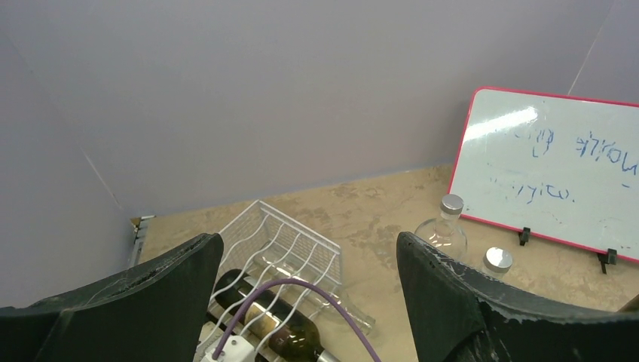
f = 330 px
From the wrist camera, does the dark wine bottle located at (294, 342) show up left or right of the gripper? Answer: left
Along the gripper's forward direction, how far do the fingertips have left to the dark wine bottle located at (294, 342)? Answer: approximately 8.0 cm
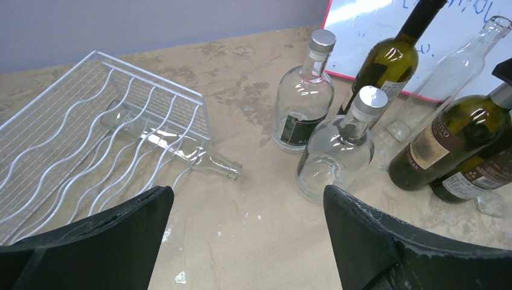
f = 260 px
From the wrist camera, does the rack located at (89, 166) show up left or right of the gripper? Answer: left
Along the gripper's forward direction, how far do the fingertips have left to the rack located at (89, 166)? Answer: approximately 20.8 cm
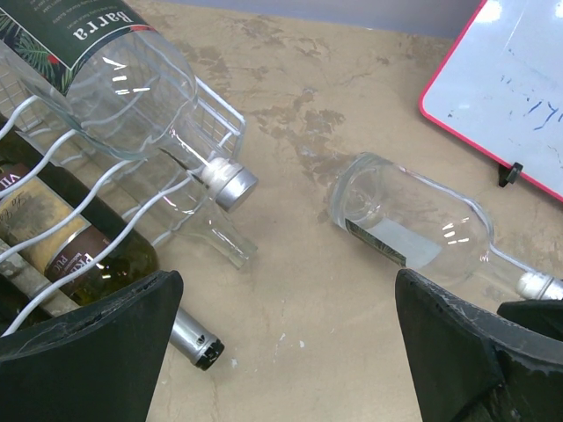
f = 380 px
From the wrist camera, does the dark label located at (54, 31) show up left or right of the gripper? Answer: left
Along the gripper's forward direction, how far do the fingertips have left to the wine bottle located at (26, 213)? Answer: approximately 11.2 cm
